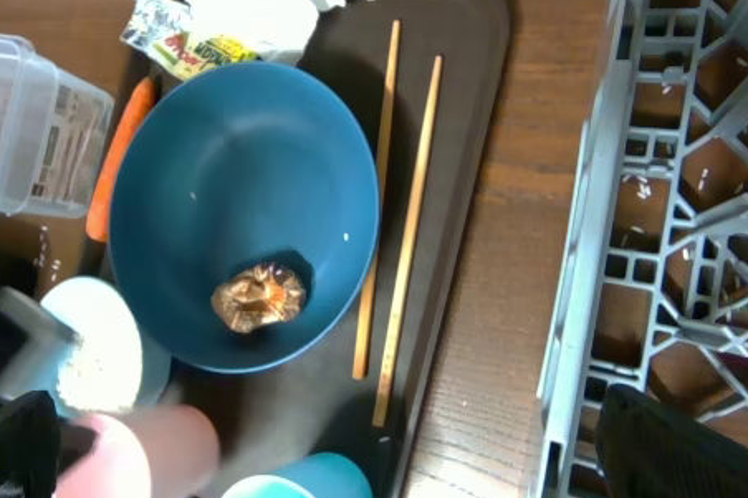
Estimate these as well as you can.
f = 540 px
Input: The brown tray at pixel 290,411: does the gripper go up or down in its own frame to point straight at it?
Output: For pointing at the brown tray at pixel 290,411, the required vertical shift in the gripper's own frame is down.
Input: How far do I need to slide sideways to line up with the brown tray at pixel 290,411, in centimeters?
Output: For the brown tray at pixel 290,411: 2.5 centimeters to the left.
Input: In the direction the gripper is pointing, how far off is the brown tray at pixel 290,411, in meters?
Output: Still 0.212 meters.
